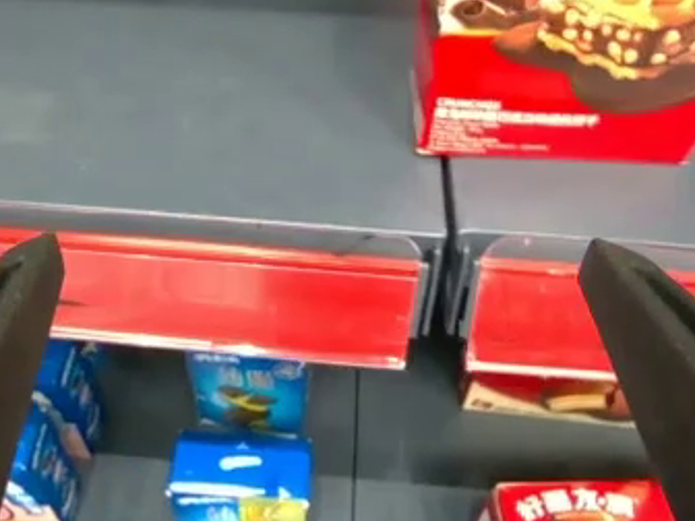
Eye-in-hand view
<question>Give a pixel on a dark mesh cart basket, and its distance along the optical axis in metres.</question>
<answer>no dark mesh cart basket visible</answer>
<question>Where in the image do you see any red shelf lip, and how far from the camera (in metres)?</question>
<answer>[220, 300], 0.230m</answer>
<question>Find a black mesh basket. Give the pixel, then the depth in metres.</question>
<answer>no black mesh basket in view</answer>
